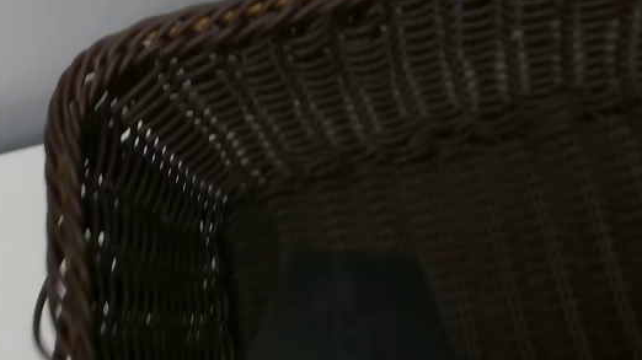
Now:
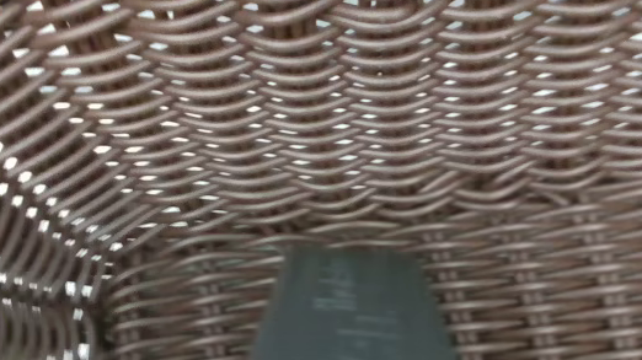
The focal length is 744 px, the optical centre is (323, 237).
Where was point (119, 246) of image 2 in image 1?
[227, 199]
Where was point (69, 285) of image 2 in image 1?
[201, 224]
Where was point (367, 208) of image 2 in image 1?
[377, 158]
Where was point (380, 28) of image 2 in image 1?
[359, 49]
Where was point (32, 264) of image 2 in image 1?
[179, 212]
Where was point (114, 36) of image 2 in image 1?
[215, 71]
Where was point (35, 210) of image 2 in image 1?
[178, 177]
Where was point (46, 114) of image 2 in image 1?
[182, 120]
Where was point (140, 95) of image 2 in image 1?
[231, 103]
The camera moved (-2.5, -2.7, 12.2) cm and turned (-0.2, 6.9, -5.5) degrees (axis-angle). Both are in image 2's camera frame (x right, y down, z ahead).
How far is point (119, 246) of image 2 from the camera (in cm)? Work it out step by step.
Same point in image 1: (227, 199)
Lens distortion: small
With the camera's turn undone = (227, 199) rotated by (0.2, -6.9, 5.5) degrees = (138, 182)
Disparity in y = 182 - 246 = -64 px
Pixels from centre = 182 - 237 = -55 px
Depth = (focal length * move down - pixels from centre * move ahead) / disparity = (744 * (-2.7) - (-55) * 12.2) / (-64) = (-2008.8 - (-671)) / (-64) = -1337.8 / (-64) = 20.9 cm
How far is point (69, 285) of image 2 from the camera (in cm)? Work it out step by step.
Same point in image 1: (201, 224)
Lens distortion: small
With the camera's turn undone = (201, 224) rotated by (0.2, -6.9, 5.5) degrees = (109, 205)
Disparity in y = 205 - 285 = -80 px
Pixels from centre = 205 - 237 = -32 px
Depth = (focal length * move down - pixels from centre * move ahead) / disparity = (744 * (-2.7) - (-32) * 12.2) / (-80) = (-2008.8 - (-390.4)) / (-80) = -1618.4 / (-80) = 20.2 cm
